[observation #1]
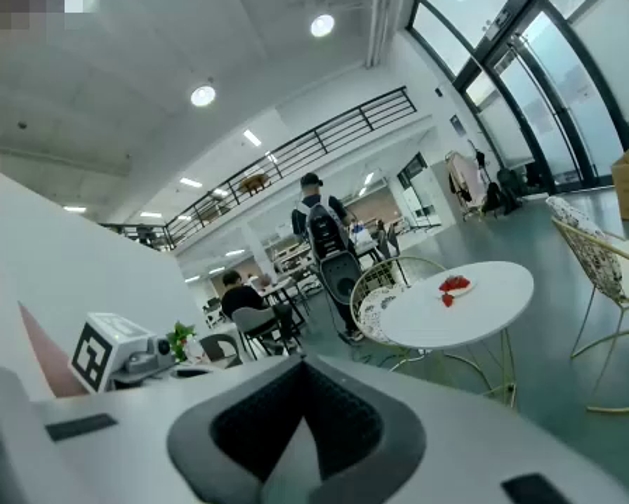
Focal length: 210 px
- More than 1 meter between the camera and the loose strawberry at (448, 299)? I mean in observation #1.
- nope
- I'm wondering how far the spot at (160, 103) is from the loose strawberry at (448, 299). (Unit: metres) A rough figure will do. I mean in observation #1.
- about 6.5 meters
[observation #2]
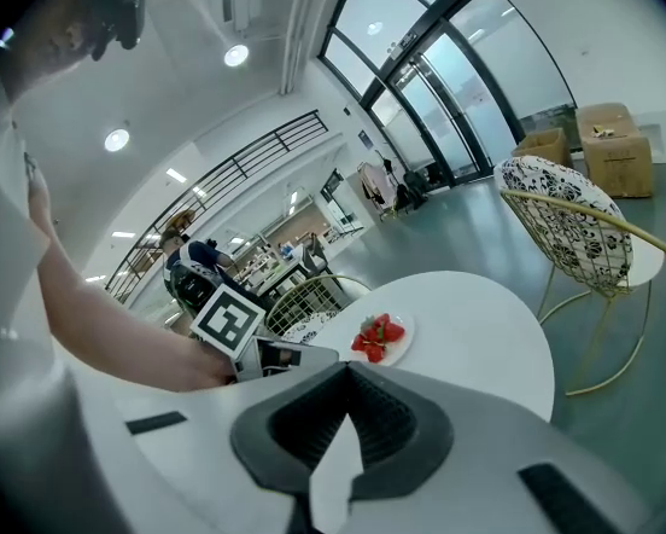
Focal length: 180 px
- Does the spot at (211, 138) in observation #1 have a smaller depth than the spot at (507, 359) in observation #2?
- nope
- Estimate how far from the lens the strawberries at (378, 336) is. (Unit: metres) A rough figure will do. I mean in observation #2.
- about 0.3 meters
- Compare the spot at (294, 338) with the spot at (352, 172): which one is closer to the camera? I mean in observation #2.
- the spot at (294, 338)
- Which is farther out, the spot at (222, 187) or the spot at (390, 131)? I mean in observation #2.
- the spot at (222, 187)
